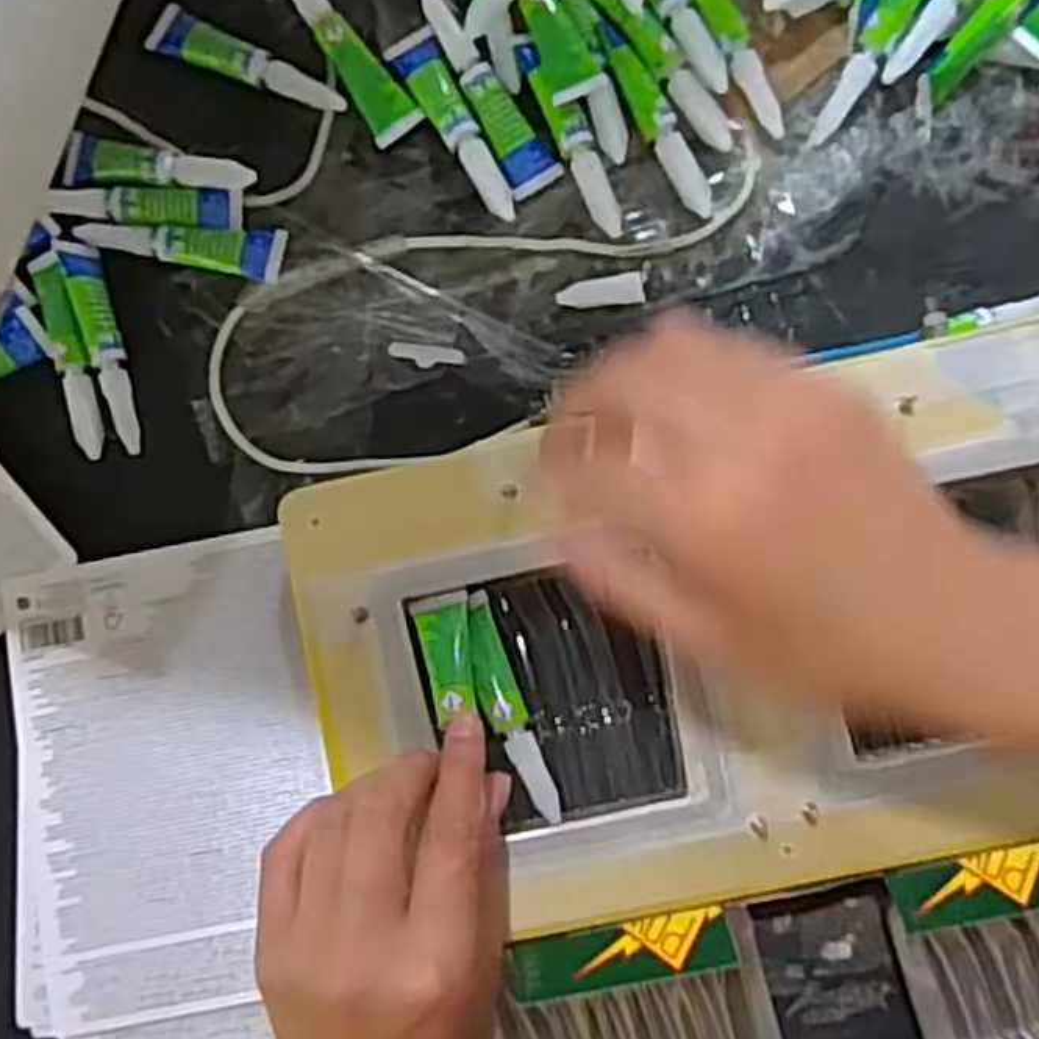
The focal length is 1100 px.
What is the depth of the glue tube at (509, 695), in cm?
37.6
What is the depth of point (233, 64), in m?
0.415
